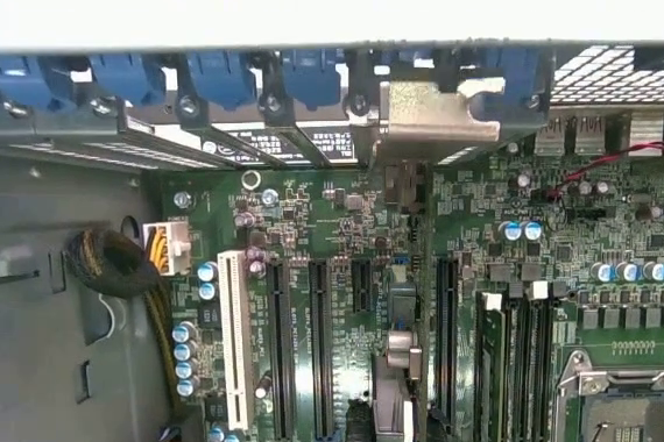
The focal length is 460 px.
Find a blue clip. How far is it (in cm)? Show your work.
Location: (220, 82)
Edges: (192, 82), (254, 78)
Size in the image = sqrt((254 - 192)^2 + (82 - 78)^2) = 62 px
Real size: about 1.3 cm
Distance from the camera = focal length * real size / size in the image = 460 * 1.3 / 62 = 9.6 cm
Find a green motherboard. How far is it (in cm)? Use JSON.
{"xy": [351, 214], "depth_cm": 22.0}
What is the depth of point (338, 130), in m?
0.12
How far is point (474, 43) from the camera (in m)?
0.07
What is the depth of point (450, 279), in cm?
21.8
